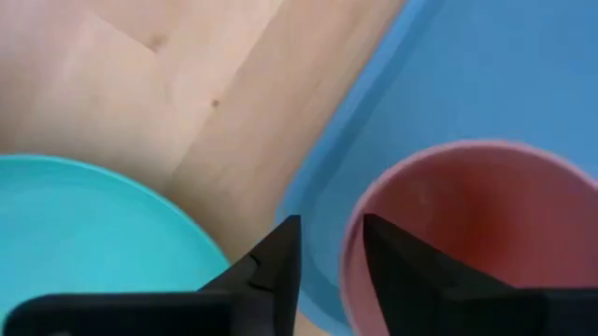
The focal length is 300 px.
fingers to the cup at (468, 232) how far
(in inches) Number only. 3.0
